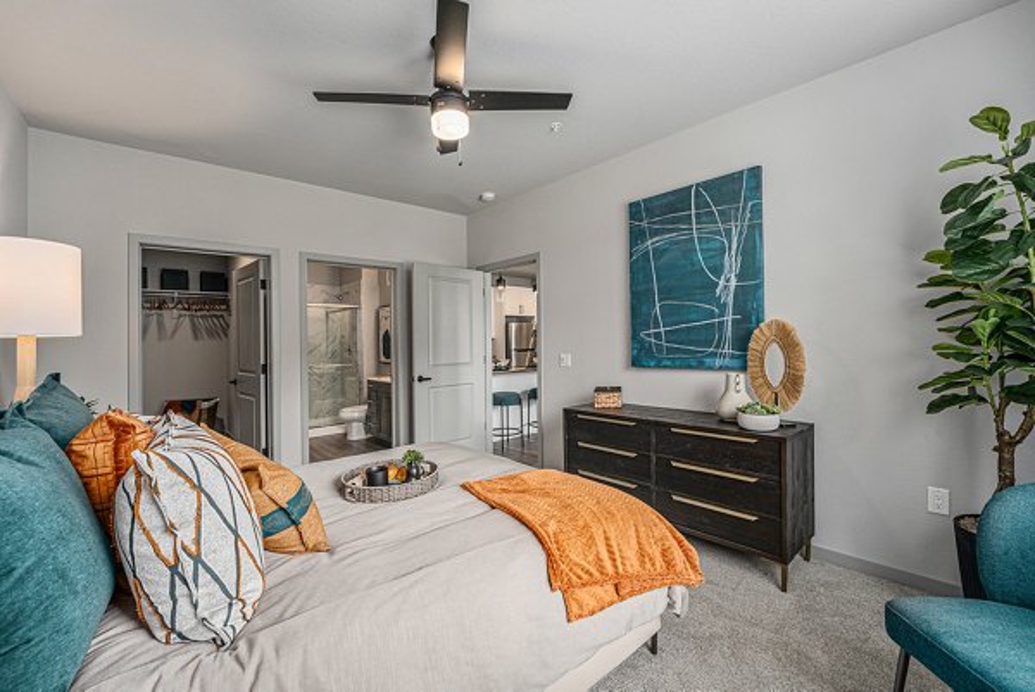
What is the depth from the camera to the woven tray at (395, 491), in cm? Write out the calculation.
Edges: (340, 485), (439, 477)
Actual span across the line of sight ≈ 40.7 cm
Span in pixels = √((439 - 340)² + (485 - 477)²) = 99 px
Focal length ≈ 460 px
Depth = focal length · actual span / span in pixels = 460 · 40.7 / 99 = 189.1 cm
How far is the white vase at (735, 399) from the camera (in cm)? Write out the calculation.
Edges: (742, 373), (728, 421)
Actual span across the line of sight ≈ 30.4 cm
Span in pixels = √((742 - 728)² + (421 - 373)²) = 50 px
Depth = focal length · actual span / span in pixels = 460 · 30.4 / 50 = 279.7 cm
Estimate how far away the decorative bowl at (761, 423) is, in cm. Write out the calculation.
Edges: (736, 421), (780, 423)
Actual span across the line of sight ≈ 24.0 cm
Span in pixels = √((780 - 736)² + (423 - 421)²) = 44 px
Depth = focal length · actual span / span in pixels = 460 · 24.0 / 44 = 250.9 cm
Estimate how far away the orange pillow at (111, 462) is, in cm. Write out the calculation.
Edges: (146, 421), (103, 526)
Actual span across the line of sight ≈ 29.5 cm
Span in pixels = √((146 - 103)² + (526 - 421)²) = 113 px
Depth = focal length · actual span / span in pixels = 460 · 29.5 / 113 = 120.1 cm
